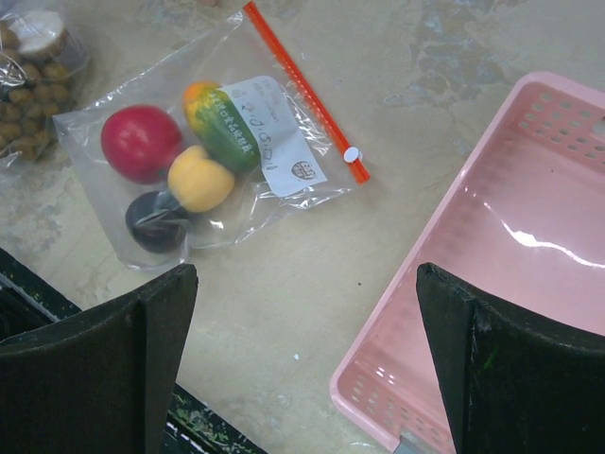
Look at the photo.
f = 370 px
1. Gripper tips nearest to the brown ball or the bag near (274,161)?
The bag is nearest.
